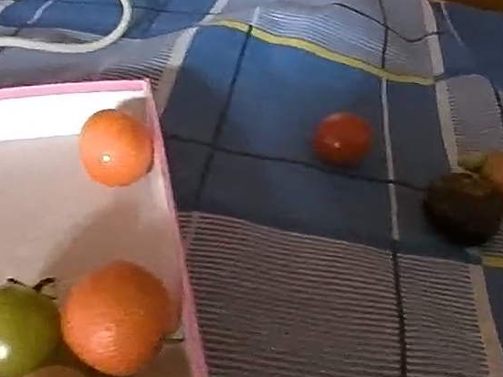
### A gripper starting at the camera moves straight at a fixed speed. Which of the green tomato @ (15, 336) or the red tomato @ (343, 138) takes less time to reach?
The green tomato

### Turn this picture through a half turn: is the green tomato @ (15, 336) then on the left or right of it?
Right

### As a diptych made by cutting this image in two, which panel omits the green tomato @ (15, 336), right or left?
Right

### Reading the picture as a north-up map, is the green tomato @ (15, 336) further south than the red tomato @ (343, 138)?
Yes

### Suppose both were swapped for identical balls at the same spots. Which ball would appear tinier, the red tomato @ (343, 138) or the green tomato @ (15, 336)?
The red tomato

### Where should a highlight box go to cover the red tomato @ (343, 138), right or left?
Right

